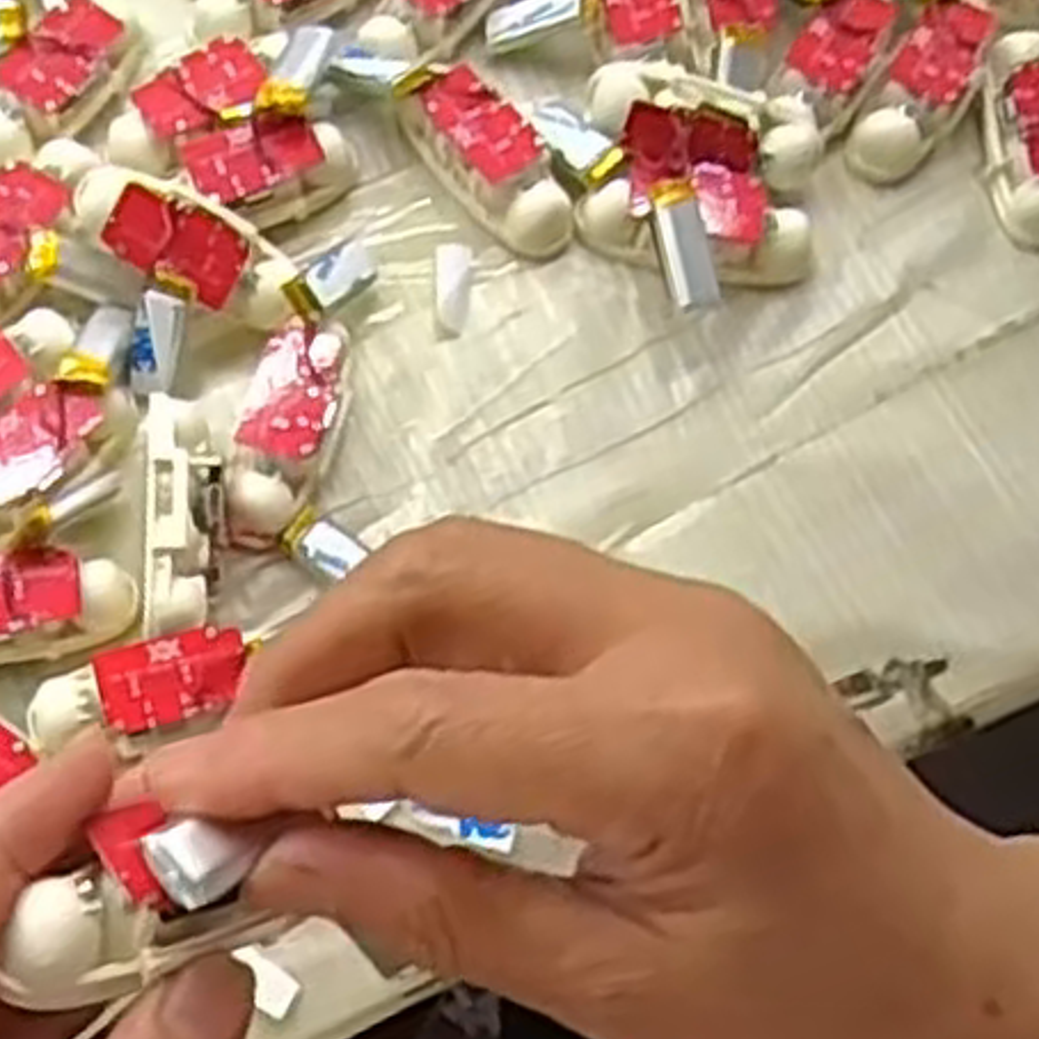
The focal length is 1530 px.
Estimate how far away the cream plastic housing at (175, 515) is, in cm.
37.7
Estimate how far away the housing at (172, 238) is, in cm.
39.4
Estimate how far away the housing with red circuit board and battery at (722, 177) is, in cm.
41.2
